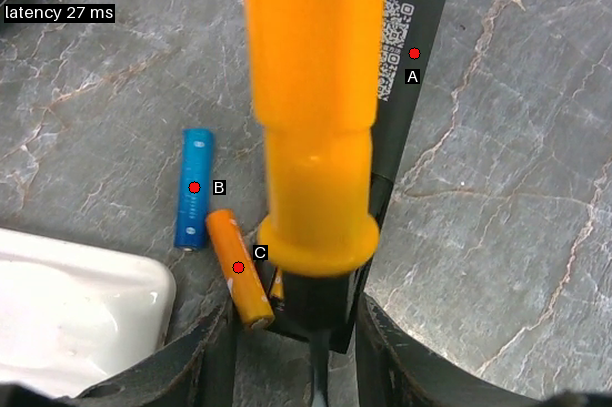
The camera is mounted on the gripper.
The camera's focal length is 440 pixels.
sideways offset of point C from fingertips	left 1.9cm
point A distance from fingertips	9.8cm
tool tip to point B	5.6cm
